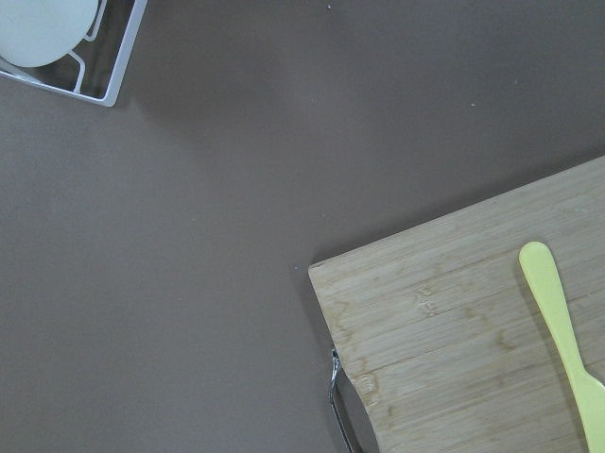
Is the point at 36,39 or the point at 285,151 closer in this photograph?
the point at 36,39

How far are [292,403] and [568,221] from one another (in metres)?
0.238

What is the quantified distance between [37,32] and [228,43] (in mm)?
137

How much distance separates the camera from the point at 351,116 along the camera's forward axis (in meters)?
0.337

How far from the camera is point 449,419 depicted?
31.0 cm

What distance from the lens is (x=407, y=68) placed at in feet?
1.102

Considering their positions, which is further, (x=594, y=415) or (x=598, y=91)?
(x=598, y=91)

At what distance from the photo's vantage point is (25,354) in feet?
1.136

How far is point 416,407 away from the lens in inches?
12.28

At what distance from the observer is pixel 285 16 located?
34.4 centimetres

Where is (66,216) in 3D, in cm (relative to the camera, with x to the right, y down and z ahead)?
(-18.8, -1.0, 34.9)

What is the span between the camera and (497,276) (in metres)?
0.310

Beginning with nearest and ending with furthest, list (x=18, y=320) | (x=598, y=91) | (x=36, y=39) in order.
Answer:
(x=36, y=39) → (x=598, y=91) → (x=18, y=320)

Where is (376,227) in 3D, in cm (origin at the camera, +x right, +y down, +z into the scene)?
(5.6, -0.1, 33.2)

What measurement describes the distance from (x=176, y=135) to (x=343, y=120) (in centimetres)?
13.1

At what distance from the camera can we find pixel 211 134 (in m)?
0.344

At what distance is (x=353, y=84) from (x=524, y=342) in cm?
22.6

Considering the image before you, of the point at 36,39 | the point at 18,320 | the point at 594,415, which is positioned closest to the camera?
the point at 36,39

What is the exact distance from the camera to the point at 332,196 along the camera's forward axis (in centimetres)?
33.5

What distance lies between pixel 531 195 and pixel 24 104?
39.8 centimetres

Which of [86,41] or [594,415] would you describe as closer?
[594,415]

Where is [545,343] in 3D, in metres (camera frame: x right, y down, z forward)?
(0.170, 0.080, 0.307)

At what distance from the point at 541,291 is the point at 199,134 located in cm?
27.5
